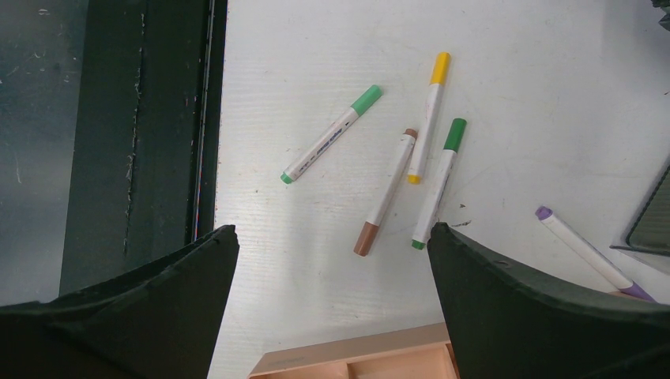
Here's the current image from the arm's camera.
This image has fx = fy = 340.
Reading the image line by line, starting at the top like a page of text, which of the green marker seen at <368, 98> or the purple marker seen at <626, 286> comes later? the purple marker
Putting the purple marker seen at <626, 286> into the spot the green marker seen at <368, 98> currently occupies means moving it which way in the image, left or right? left
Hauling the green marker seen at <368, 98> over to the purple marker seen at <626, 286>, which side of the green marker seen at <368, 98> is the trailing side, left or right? left
